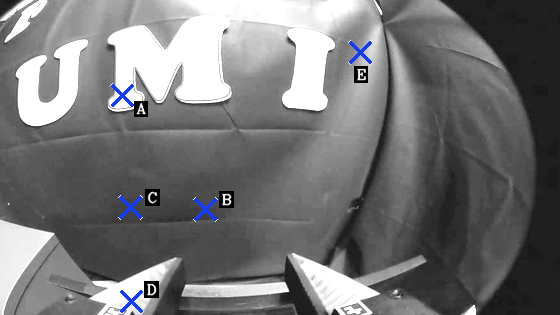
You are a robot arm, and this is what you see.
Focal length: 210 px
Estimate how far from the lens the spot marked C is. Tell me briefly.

Roughly 55.4 centimetres from the viewpoint.

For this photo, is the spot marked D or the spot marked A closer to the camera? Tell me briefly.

Closer: the spot marked D

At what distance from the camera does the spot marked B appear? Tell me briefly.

It's about 64.8 centimetres away.

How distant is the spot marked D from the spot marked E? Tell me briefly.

Straight line: 88.3 centimetres.

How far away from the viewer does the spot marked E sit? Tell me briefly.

The spot marked E sits about 63.5 centimetres away.

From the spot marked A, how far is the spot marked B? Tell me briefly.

About 51.1 centimetres.

